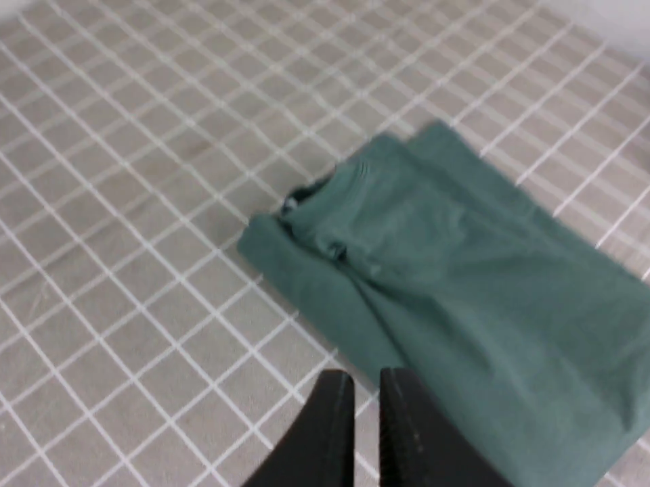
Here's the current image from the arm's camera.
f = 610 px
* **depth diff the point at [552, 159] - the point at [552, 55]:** -9.7 cm
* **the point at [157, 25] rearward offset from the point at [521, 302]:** 30.6 cm
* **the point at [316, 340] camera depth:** 51.6 cm
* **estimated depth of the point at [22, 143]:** 68.5 cm
